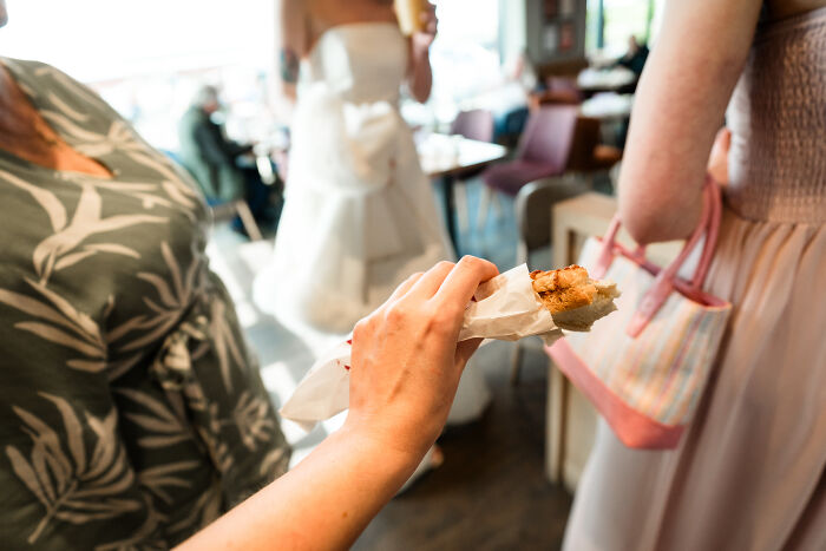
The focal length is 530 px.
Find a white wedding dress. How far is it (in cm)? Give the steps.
Pixel: (353, 196)
Endpoints: (346, 26), (452, 422)
Apparent size = √((452 − 346)² + (422 − 26)²) = 410 px
Physical size ≈ 100.3 cm
Depth = focal length × physical size ÷ apparent size = 530 × 100.3 ÷ 410 = 129.7 cm
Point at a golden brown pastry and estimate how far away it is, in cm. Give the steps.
Pixel: (574, 296)
Endpoints: (531, 277), (615, 309)
Apparent size = √((615 − 531)² + (309 − 277)²) = 90 px
Physical size ≈ 7.8 cm
Depth = focal length × physical size ÷ apparent size = 530 × 7.8 ÷ 90 = 45.9 cm
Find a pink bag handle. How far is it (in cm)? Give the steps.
Pixel: (675, 266)
Endpoints: (627, 329), (721, 207)
Apparent size = √((721 − 627)² + (329 − 207)²) = 154 px
Physical size ≈ 19.3 cm
Depth = focal length × physical size ÷ apparent size = 530 × 19.3 ÷ 154 = 66.4 cm
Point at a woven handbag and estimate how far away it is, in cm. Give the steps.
Pixel: (648, 336)
Endpoints: (624, 443), (707, 178)
Apparent size = √((707 − 624)² + (443 − 178)²) = 278 px
Physical size ≈ 35.7 cm
Depth = focal length × physical size ÷ apparent size = 530 × 35.7 ÷ 278 = 68.1 cm
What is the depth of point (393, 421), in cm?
41.3
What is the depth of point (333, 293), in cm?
131.8
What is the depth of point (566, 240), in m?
1.06
